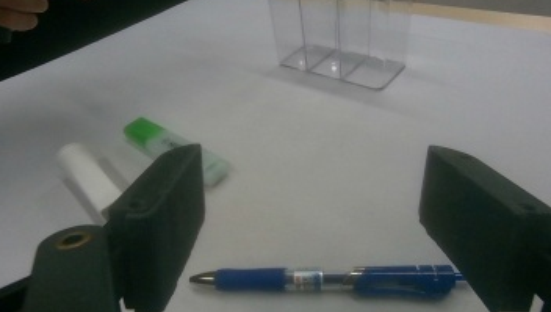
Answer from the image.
Input: At what distance from the camera does the pen at <334, 278> appear?
A: 9.6 cm
B: 17.9 cm
Output: B
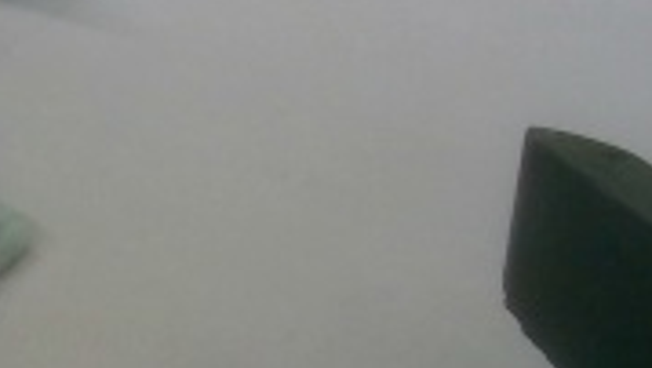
Input: At what distance from the camera does point <417, 41> appear?
A: 60.6 cm
B: 34.2 cm
C: 19.3 cm
Output: B
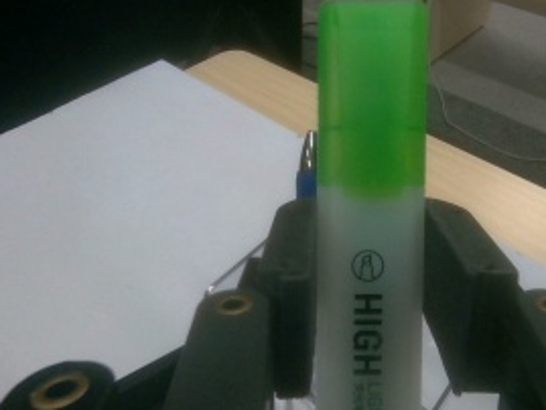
Input: At what distance from the camera does the highlighter at <372, 224> appear?
A: 3.9 cm
B: 7.6 cm
Output: B
